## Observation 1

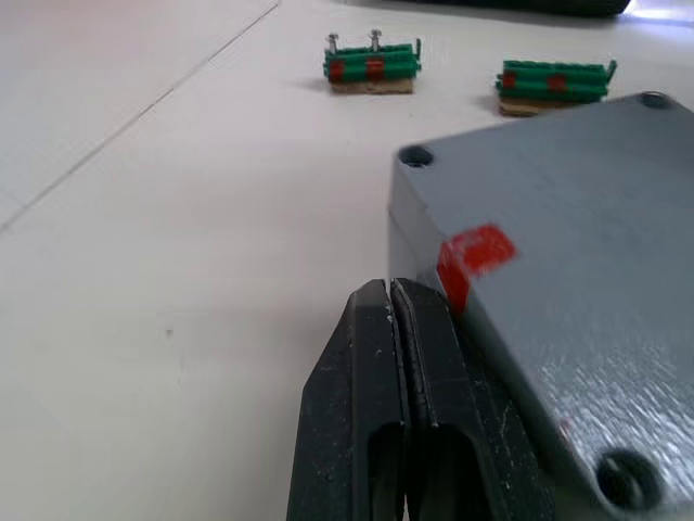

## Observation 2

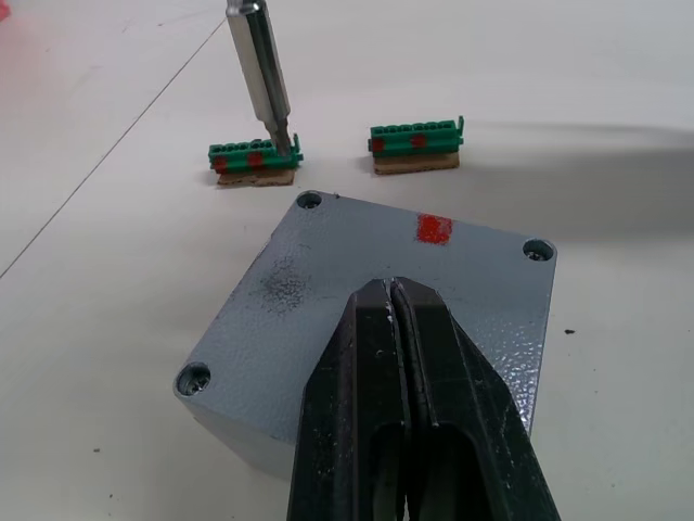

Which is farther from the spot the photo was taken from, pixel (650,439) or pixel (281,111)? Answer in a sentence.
It's pixel (650,439).

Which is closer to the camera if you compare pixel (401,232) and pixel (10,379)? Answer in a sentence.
The nearer one is pixel (401,232).

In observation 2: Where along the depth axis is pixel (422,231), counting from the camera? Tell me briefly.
Estimated at 12 centimeters.

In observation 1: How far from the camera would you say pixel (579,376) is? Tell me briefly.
Around 6 centimeters.

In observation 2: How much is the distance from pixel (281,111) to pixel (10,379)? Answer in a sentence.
My estimate is 16 centimeters.

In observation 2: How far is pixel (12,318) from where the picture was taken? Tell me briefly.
Approximately 19 centimeters.

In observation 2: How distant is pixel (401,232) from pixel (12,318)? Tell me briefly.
Roughly 18 centimeters in a straight line.

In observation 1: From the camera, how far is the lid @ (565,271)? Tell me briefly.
Roughly 7 centimeters.

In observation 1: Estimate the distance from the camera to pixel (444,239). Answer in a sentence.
I'd estimate 8 centimeters.

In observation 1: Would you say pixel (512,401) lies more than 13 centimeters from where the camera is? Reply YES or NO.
NO

